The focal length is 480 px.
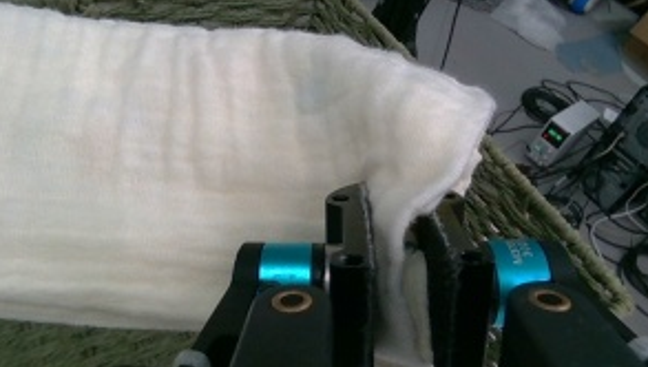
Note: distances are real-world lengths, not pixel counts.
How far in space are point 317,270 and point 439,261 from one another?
0.021m

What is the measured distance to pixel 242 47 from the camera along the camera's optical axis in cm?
14.4

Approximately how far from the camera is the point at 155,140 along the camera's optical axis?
5.13 inches

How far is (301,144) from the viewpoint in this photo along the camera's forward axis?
0.131 m

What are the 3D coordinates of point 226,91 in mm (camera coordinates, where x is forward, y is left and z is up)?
(138, 27, 26)

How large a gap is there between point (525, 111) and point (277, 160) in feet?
5.746

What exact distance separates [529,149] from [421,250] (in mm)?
1550

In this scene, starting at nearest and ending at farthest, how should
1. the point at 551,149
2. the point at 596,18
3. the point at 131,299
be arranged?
the point at 131,299, the point at 551,149, the point at 596,18

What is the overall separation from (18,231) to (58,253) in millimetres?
10

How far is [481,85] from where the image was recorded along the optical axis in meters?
1.774

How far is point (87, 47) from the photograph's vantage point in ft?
0.466

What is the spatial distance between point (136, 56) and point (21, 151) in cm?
4.0

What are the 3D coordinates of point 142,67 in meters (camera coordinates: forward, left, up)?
(0.140, 0.051, 0.033)

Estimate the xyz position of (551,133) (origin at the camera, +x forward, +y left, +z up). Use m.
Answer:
(1.422, -0.683, 0.148)

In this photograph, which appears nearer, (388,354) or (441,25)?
(388,354)

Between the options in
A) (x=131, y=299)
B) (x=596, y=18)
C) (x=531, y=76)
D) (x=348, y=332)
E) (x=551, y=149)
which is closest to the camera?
(x=348, y=332)

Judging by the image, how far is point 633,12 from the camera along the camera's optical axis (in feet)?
8.216

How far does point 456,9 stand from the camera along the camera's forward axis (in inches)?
82.78

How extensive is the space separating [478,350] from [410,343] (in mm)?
17

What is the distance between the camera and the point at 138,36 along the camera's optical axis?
5.74 inches

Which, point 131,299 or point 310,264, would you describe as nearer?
point 310,264

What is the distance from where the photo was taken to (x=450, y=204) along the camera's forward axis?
0.309 feet

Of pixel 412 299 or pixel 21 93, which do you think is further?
pixel 21 93
